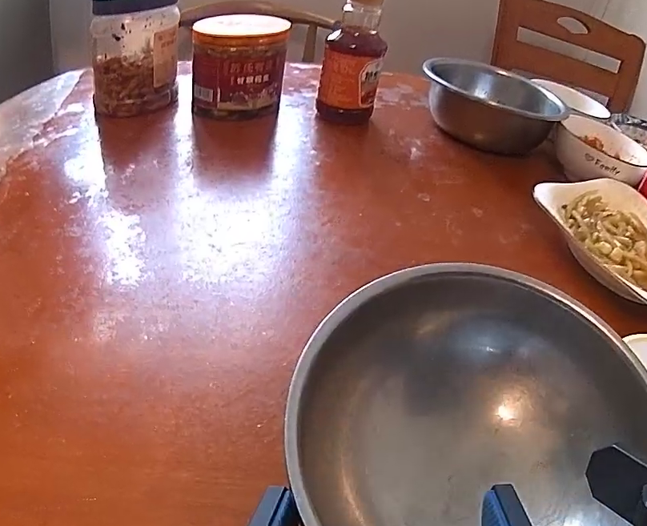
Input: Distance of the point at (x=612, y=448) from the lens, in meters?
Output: Roughly 0.111 meters from the viewpoint.
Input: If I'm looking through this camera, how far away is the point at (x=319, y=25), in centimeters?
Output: It's 116.0 centimeters away.
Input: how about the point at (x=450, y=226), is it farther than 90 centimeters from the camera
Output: No.
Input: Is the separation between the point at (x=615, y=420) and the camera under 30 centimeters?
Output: Yes.
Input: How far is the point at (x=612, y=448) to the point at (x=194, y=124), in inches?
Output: 18.4 inches or so.
